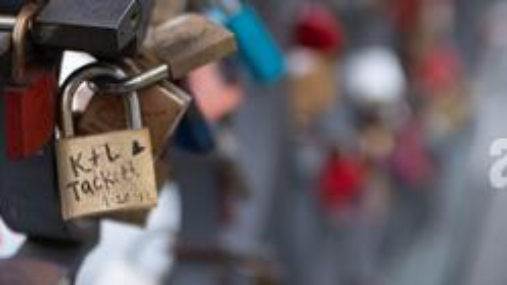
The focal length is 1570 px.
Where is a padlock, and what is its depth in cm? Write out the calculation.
Pixel: (104, 153)
Opposite edges: (102, 64), (104, 216)
Size in pixels = sqrt((104 - 102)^2 + (216 - 64)^2) = 152 px
True size ≈ 5.9 cm
Depth = focal length * true size / size in pixels = 1570 * 5.9 / 152 = 60.9 cm
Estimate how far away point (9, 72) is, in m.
0.626
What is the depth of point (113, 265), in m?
0.990
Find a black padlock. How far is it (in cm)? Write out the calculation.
Pixel: (96, 15)
Opposite edges: (33, 25), (151, 7)
Size in pixels = sqrt((151 - 33)^2 + (25 - 7)^2) = 119 px
True size ≈ 4.7 cm
Depth = focal length * true size / size in pixels = 1570 * 4.7 / 119 = 62.0 cm
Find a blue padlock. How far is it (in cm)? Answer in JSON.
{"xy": [243, 25], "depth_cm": 79.2}
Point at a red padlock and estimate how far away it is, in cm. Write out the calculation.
Pixel: (29, 94)
Opposite edges: (29, 5), (29, 155)
Size in pixels = 155 - 5 = 150 px
True size ≈ 5.9 cm
Depth = focal length * true size / size in pixels = 1570 * 5.9 / 150 = 61.8 cm
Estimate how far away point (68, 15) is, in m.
0.618
